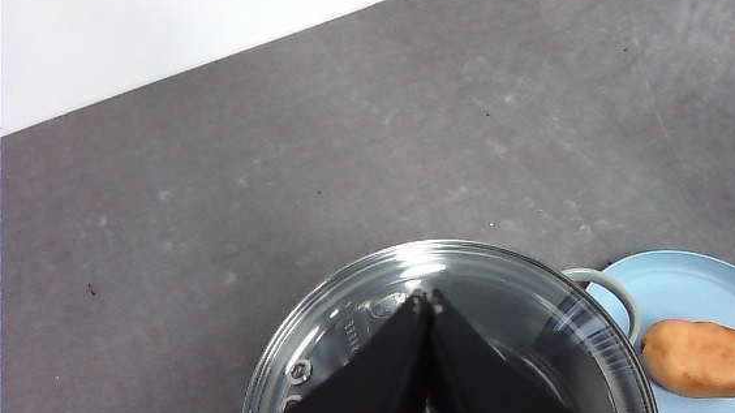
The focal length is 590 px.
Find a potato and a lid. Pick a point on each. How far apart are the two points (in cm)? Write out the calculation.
Potato: pixel (701, 358), depth ≈ 45.5 cm
Lid: pixel (521, 305), depth ≈ 43.9 cm
Difference in the image plane ≈ 14.7 cm
Depth difference = 45.5 − 43.9 = 1.6 cm
Distance = √(difference in the image plane² + depth difference²) = √(14.7² + 1.6²) = 14.8 cm
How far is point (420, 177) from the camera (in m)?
0.652
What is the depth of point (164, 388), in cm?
50.9
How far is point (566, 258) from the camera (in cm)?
58.1
